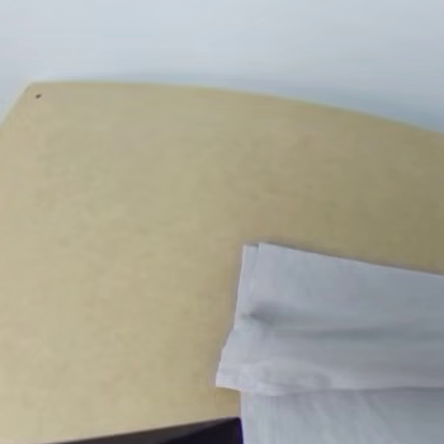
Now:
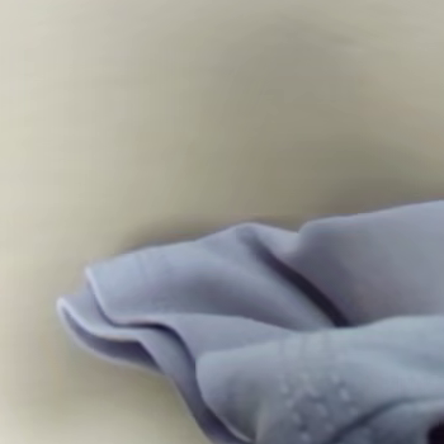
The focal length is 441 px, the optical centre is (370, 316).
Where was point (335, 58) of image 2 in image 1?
[142, 246]
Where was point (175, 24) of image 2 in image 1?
[68, 230]
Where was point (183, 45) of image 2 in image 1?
[70, 242]
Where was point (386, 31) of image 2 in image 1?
[177, 222]
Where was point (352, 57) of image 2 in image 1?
[151, 244]
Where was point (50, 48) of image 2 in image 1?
[12, 239]
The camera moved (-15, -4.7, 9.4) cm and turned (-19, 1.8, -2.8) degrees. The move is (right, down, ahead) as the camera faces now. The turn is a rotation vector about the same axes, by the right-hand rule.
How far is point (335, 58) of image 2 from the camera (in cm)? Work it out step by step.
Same point in image 1: (142, 246)
Lens distortion: too large to triangulate
Estimated depth ~ 14.3 cm
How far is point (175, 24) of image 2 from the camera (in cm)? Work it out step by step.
Same point in image 1: (68, 230)
Lens distortion: too large to triangulate
Estimated depth ~ 12.1 cm
